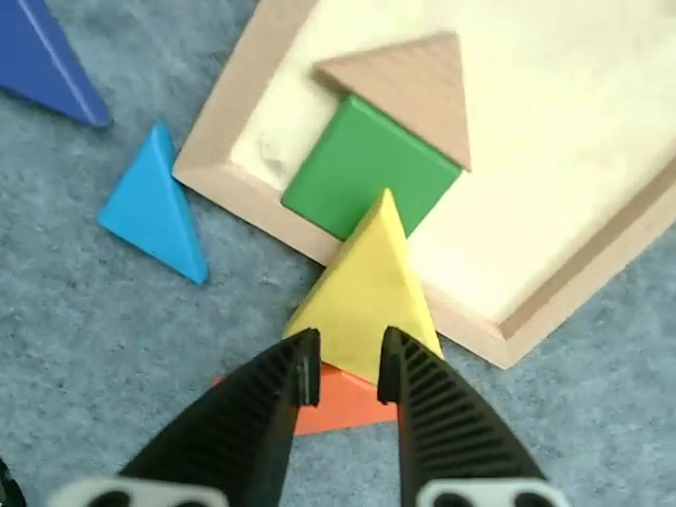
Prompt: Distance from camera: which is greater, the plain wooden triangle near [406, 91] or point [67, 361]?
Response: point [67, 361]

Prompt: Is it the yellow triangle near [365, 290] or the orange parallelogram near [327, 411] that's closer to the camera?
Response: the yellow triangle

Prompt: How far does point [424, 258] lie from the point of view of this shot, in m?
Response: ~0.145 m

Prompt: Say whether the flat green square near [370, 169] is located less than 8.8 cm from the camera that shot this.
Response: no

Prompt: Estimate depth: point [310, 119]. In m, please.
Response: ~0.127 m

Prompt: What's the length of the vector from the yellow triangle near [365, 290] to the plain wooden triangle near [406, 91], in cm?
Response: ~5.3 cm

